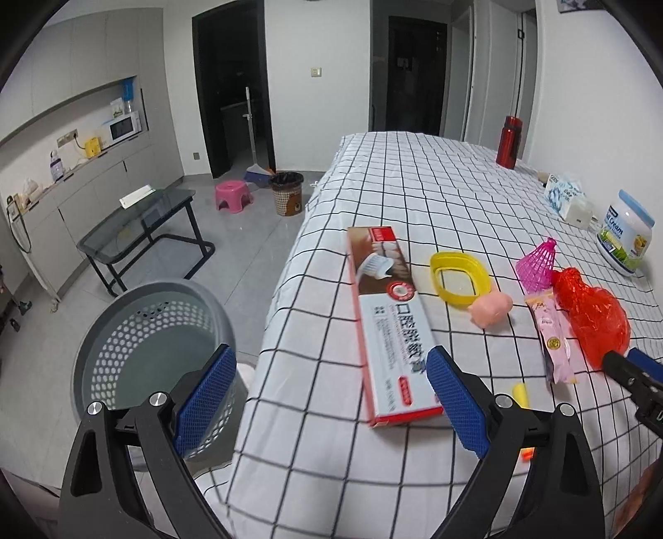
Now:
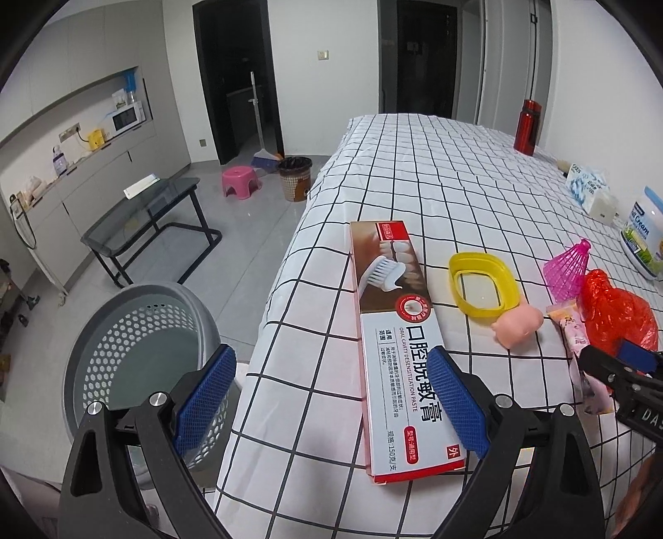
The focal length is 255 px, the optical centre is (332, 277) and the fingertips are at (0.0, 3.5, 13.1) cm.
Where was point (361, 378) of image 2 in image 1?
[361, 349]
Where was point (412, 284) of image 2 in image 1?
[399, 274]
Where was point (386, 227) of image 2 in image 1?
[377, 231]
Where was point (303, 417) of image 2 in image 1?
[314, 382]
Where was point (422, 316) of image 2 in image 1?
[408, 297]
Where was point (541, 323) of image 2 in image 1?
[511, 307]
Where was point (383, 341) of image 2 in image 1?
[377, 314]
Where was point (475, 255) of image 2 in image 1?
[454, 254]
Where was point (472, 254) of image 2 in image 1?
[451, 254]
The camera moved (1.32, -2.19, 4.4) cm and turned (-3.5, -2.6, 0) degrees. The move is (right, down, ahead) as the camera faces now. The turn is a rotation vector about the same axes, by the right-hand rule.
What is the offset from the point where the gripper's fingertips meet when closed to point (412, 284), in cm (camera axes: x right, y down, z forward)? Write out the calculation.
In image 1: (399, 274)
Lens distortion: small
Without the rotation = (399, 274) rotated by (3.5, 2.6, 0) degrees = (412, 258)
Parallax in y = 258 - 284 = -26 px
Pixels from centre = 258 - 277 = -19 px
Depth = (focal length * move down - pixels from centre * move ahead) / parallax = (255 * (-2.19) - (-19) * 4.4) / (-26) = (-558.45 - (-83.6)) / (-26) = -474.85 / (-26) = 18.3 cm
Right of the camera ≈ 6.0 cm
Down from the camera ≈ 0.5 cm
From the fingertips = (right, down, depth) - fingertips = (6.0, 0.5, 18.3) - (0.0, 3.5, 13.1) = (6.0, -3.0, 5.2) cm
Between the fingers? no
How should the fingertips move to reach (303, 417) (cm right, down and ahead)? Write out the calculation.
In image 1: (314, 382)
Lens distortion: too large to triangulate
Depth by eye ≈ 15.1 cm
Right of the camera ≈ -1.9 cm
Down from the camera ≈ 9.3 cm
From the fingertips = (right, down, depth) - fingertips = (-1.9, 9.3, 15.1) - (0.0, 3.5, 13.1) = (-1.9, 5.8, 2.0) cm
Between the fingers? no
